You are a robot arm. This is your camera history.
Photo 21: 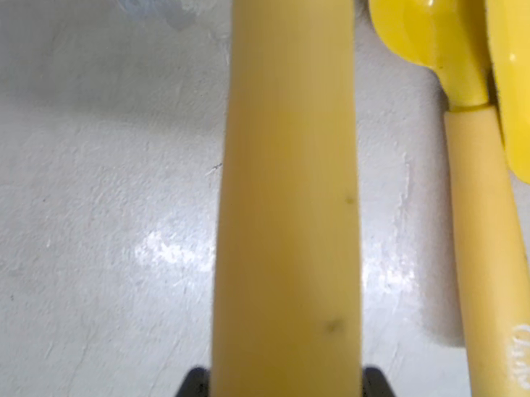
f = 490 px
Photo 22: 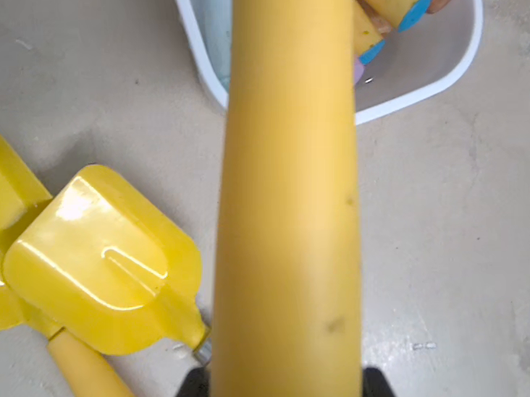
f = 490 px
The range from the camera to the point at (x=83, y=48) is 259 mm.
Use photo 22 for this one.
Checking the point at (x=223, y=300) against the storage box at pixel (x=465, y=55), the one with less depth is the point at (x=223, y=300).
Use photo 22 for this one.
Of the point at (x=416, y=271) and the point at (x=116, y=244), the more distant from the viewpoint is the point at (x=416, y=271).
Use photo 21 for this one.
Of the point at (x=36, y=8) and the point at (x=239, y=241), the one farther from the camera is the point at (x=36, y=8).
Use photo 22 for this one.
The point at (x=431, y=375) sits 315 mm from the camera.
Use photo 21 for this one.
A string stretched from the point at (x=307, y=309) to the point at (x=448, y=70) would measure 114 mm.
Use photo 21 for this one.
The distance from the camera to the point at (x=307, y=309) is 67 mm.
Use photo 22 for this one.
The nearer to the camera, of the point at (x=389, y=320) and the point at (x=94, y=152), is the point at (x=94, y=152).
